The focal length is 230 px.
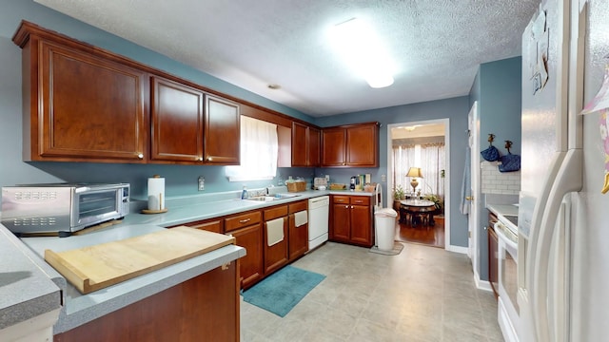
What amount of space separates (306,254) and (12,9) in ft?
12.0

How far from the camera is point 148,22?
1.81 metres

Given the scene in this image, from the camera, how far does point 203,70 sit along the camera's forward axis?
2.70m

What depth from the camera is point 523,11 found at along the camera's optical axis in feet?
5.60

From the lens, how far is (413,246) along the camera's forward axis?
12.6 ft

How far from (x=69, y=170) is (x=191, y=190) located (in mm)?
1021

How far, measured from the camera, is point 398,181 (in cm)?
691

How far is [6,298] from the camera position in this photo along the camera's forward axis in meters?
0.48

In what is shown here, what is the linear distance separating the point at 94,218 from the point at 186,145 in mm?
939

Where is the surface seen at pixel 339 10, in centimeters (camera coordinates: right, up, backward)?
(25, 116, -166)

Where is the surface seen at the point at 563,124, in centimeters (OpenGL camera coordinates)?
(68, 12, -60)

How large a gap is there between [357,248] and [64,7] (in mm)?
4149

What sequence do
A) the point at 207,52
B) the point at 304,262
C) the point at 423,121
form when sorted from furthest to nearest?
1. the point at 423,121
2. the point at 304,262
3. the point at 207,52

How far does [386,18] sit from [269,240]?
2455 millimetres

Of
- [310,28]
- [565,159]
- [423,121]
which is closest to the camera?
[565,159]

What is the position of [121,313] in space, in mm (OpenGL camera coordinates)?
(-619, -484, -777)

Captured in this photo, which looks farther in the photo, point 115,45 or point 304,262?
point 304,262

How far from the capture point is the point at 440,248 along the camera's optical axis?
12.3 feet

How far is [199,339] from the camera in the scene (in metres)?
1.00

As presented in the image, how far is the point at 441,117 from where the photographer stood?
3.76 metres

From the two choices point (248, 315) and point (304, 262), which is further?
point (304, 262)

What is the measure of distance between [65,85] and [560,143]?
2450 mm
